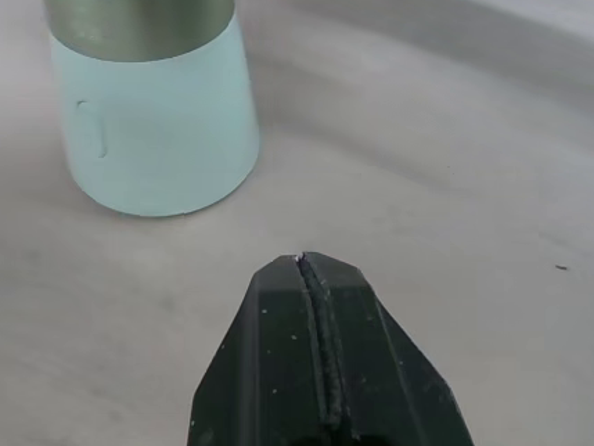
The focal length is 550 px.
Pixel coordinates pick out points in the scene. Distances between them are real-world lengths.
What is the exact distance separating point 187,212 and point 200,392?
0.148 meters

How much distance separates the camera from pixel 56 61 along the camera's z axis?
7.18 inches

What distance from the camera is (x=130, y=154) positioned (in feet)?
0.623

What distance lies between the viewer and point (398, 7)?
31.3cm

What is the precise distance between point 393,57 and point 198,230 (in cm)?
14.5

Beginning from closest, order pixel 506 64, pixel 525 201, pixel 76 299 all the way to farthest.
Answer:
pixel 76 299 < pixel 525 201 < pixel 506 64

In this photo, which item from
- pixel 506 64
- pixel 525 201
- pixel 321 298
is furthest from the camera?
pixel 506 64

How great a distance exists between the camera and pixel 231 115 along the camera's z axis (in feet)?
0.664

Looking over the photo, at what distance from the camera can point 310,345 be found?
67 mm

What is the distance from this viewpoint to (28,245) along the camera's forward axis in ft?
0.624

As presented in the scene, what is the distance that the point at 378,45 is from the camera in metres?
0.288

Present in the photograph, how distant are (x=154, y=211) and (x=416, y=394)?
15.6 centimetres

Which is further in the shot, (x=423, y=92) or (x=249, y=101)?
(x=423, y=92)

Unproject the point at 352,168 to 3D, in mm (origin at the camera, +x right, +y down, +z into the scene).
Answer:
(23, -22, 228)

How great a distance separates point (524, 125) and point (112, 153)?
182mm

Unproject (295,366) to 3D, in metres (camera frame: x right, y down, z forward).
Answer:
(0.000, 0.017, 0.064)

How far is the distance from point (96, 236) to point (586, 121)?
0.225 meters

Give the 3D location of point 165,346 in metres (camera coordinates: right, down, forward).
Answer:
(-0.042, 0.039, 0.171)

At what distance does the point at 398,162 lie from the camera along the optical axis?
0.763 feet

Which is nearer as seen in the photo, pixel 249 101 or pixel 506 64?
pixel 249 101

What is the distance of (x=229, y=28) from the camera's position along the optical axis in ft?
0.621

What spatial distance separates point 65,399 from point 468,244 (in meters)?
0.148

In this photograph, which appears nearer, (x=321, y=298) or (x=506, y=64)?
(x=321, y=298)
